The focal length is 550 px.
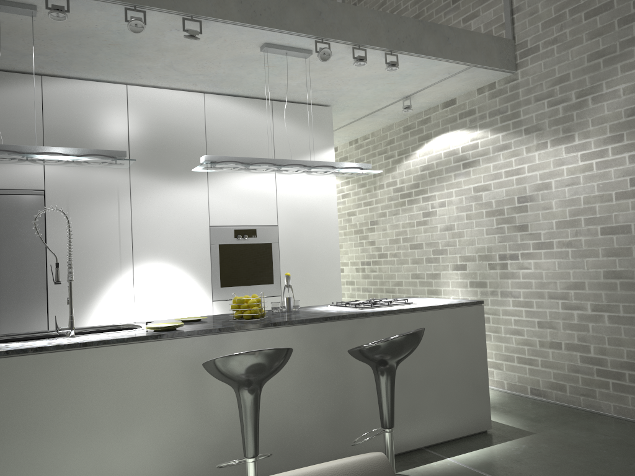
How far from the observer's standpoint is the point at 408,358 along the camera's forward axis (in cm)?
379

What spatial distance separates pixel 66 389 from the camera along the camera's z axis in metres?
2.76

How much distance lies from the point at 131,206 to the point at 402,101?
2931 mm

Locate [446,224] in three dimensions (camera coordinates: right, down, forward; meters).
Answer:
(1.39, -0.15, 5.96)

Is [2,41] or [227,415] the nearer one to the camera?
[227,415]

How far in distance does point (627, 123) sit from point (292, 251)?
310cm

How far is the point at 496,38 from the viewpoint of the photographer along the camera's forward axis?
499cm

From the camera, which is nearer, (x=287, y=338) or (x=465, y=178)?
(x=287, y=338)

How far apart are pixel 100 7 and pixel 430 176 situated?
385 centimetres

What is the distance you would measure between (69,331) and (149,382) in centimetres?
56

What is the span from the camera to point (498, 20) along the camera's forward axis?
5256 millimetres

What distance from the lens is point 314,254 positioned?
5.65m

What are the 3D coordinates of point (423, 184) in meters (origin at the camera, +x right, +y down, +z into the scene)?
(1.21, -0.61, 6.28)

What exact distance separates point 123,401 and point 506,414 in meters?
3.13

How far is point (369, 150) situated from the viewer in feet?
23.6

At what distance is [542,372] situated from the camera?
490cm

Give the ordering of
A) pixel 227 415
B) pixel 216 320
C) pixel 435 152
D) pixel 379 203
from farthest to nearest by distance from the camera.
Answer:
pixel 379 203 > pixel 435 152 > pixel 216 320 > pixel 227 415

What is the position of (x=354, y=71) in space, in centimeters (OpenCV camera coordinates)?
(33, -147, 487)

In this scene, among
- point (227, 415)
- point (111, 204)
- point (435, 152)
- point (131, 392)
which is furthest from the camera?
point (435, 152)

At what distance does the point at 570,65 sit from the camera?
15.1ft

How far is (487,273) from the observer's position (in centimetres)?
545

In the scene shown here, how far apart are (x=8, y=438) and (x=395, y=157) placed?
515 cm

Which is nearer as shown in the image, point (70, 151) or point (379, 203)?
point (70, 151)
